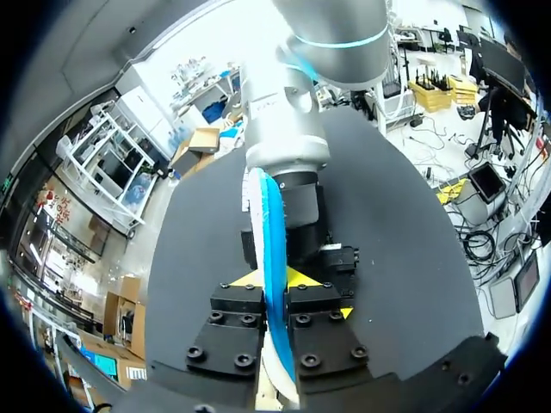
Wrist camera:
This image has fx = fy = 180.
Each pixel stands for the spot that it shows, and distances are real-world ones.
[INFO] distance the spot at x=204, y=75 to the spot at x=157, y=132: 178 centimeters
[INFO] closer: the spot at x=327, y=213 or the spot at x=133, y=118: the spot at x=327, y=213
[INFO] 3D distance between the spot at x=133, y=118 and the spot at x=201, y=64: 203 centimeters
